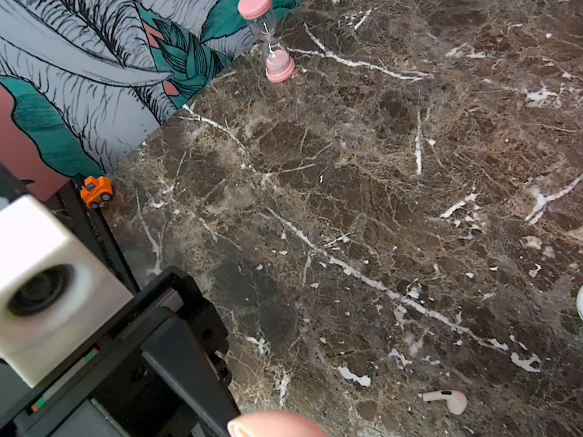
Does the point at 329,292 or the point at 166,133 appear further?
the point at 166,133

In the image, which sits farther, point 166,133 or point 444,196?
point 166,133

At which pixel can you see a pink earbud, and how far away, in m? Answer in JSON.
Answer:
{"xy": [457, 403], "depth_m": 0.284}

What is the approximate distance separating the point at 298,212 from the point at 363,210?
0.076 meters

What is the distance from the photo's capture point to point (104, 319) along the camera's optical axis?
0.162 m

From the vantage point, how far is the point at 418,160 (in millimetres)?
420

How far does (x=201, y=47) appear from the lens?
0.637m

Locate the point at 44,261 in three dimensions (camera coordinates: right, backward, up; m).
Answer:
(-0.066, -0.098, -0.011)

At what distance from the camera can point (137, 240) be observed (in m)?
0.501

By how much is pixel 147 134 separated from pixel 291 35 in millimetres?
284

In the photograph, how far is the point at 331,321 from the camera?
0.360m

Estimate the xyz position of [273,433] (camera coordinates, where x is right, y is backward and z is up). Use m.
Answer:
(-0.006, -0.110, -0.062)

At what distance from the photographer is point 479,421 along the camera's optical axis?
282 millimetres

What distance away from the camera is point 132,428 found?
0.521 ft

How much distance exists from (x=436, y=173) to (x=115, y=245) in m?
0.418

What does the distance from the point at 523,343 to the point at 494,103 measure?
24.6 centimetres

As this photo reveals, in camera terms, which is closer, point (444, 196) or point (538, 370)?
point (538, 370)

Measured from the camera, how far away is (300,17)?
62.4 centimetres
